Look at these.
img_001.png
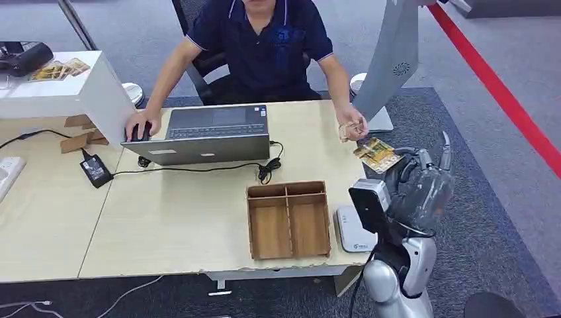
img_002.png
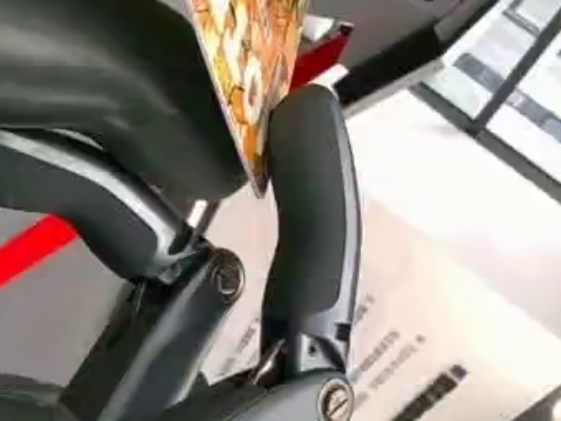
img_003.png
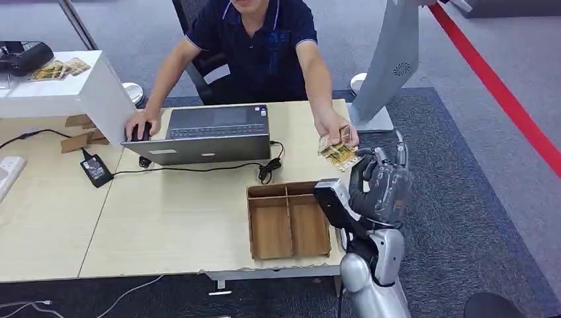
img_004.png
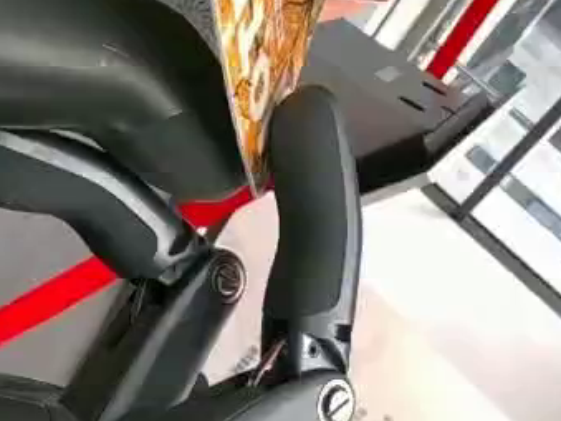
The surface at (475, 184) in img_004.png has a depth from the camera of 399 cm.
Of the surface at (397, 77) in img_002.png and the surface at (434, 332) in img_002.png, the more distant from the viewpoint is the surface at (434, 332) in img_002.png.
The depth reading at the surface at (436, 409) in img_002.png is 356 cm.
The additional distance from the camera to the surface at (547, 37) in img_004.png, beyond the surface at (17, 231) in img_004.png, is 90 cm.
